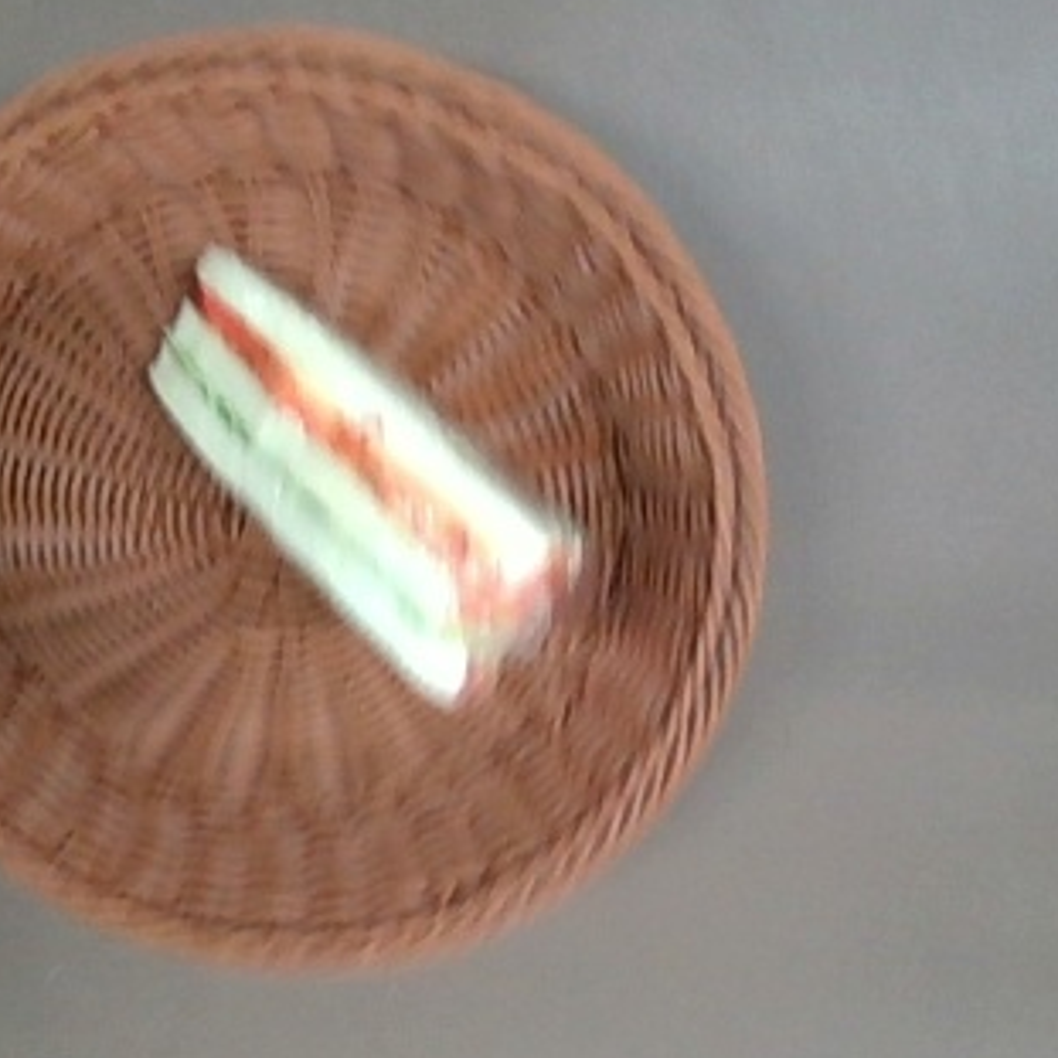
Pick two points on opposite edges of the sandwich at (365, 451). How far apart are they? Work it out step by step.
True size ≈ 5.3 cm
Opposite edges: (282, 550), (411, 397)
Apparent size = √((411 − 282)² + (550 − 397)²) = 200 px
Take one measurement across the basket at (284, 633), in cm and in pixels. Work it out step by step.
True size ≈ 28.7 cm
Opposite edges: (284, 32), (284, 964)
Apparent size = 964 − 32 = 932 px
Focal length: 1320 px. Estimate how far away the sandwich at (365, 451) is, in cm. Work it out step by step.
Depth = focal length × true size / apparent size = 1320 × 5.3 / 200 = 35.0 cm
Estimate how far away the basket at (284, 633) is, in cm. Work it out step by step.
Depth = focal length × true size / apparent size = 1320 × 28.7 / 932 = 40.6 cm
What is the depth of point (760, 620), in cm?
45.8
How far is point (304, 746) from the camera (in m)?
0.463
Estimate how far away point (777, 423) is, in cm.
43.3
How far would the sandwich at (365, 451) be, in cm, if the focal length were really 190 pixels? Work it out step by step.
Depth = focal length × true size / apparent size = 190 × 5.3 / 200 = 5.0 cm
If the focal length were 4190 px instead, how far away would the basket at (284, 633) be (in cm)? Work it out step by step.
Depth = focal length × true size / apparent size = 4190 × 28.7 / 932 = 129.0 cm
